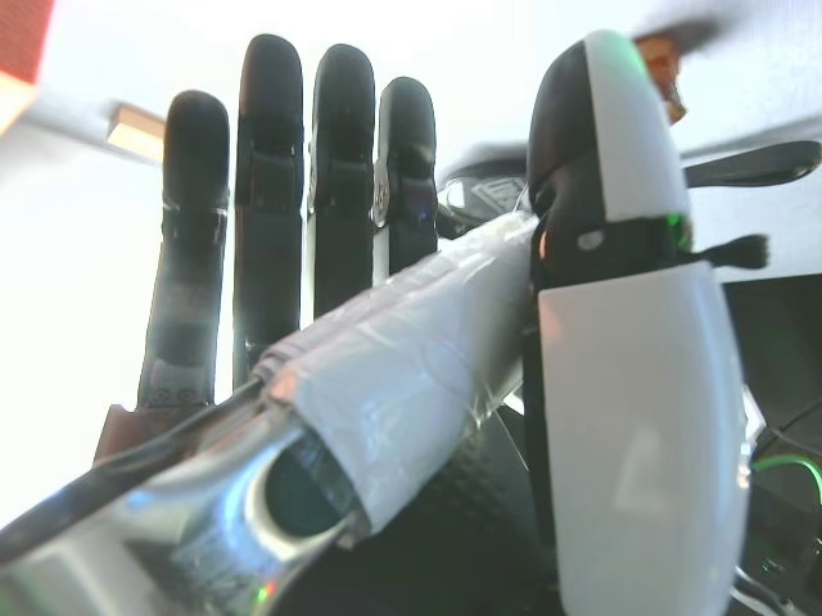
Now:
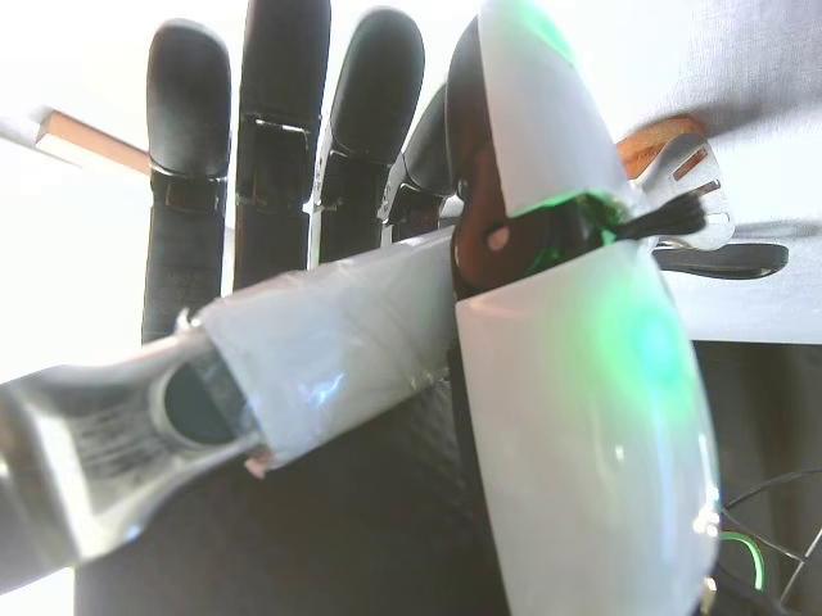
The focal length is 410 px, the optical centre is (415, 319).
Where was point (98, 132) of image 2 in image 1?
[158, 120]
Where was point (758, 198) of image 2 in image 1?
[783, 93]
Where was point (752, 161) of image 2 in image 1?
[769, 51]
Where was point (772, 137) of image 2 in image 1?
[786, 21]
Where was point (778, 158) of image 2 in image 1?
[797, 43]
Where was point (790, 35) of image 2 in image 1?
out of view
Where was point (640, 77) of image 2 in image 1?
out of view
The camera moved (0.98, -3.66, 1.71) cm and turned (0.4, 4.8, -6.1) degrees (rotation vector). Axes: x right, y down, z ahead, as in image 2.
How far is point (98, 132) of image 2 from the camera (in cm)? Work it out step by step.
Same point in image 1: (158, 120)
Lens distortion: too large to triangulate
Depth by eye ≈ 21.9 cm
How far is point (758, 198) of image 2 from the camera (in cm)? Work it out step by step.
Same point in image 1: (783, 93)
Lens distortion: too large to triangulate
Depth by eye ≈ 21.7 cm
